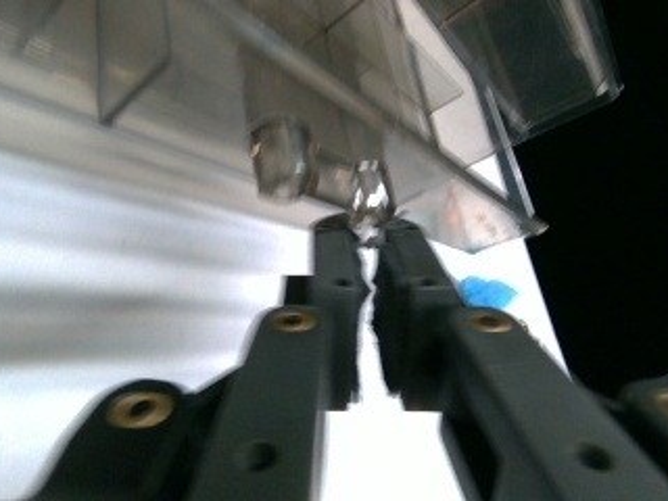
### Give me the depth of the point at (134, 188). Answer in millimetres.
112 millimetres, roughly.

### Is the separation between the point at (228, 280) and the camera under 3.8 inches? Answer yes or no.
no

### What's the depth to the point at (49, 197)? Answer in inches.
It's 3.7 inches away.

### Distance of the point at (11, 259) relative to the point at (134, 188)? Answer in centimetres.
It's about 3.4 centimetres.

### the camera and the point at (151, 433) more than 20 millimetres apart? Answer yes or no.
yes

